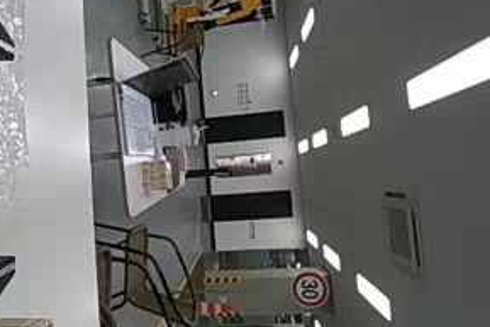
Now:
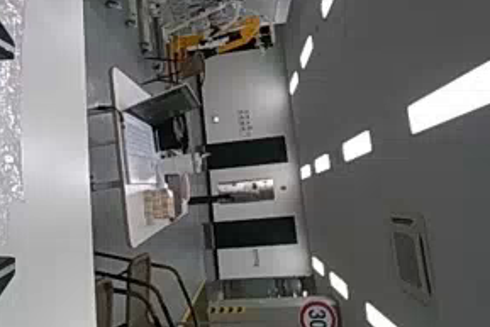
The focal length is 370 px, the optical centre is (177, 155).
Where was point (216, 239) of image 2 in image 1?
[212, 212]
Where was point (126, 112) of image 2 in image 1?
[124, 84]
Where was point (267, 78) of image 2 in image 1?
[267, 51]
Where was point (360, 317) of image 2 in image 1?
[351, 287]
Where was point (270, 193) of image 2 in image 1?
[267, 168]
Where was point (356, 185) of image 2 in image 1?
[353, 160]
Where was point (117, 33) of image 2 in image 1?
[116, 4]
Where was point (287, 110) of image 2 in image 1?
[286, 84]
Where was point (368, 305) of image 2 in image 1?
[359, 276]
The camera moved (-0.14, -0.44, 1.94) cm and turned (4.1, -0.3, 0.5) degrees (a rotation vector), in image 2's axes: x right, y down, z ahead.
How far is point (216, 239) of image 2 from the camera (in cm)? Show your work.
In image 1: (212, 212)
Lens distortion: small
Without the rotation = (212, 212) rotated by (-4.1, 0.3, -0.5) degrees = (215, 239)
Disparity in x = 215 - 216 = -1 px, too small to triangulate
Depth ≈ 819.5 cm
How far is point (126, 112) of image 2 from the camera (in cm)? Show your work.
In image 1: (124, 84)
Lens distortion: small
Without the rotation = (124, 84) rotated by (-4.1, 0.3, -0.5) degrees = (126, 112)
Disparity in x = 126 - 126 = 0 px, too small to triangulate
Depth ≈ 122.0 cm
